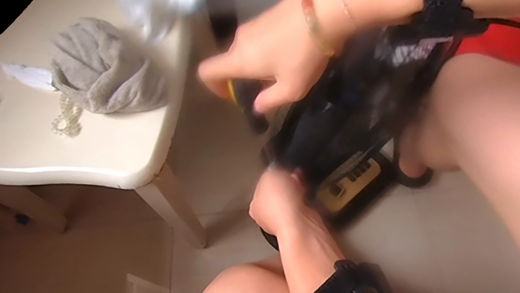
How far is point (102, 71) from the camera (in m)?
0.466
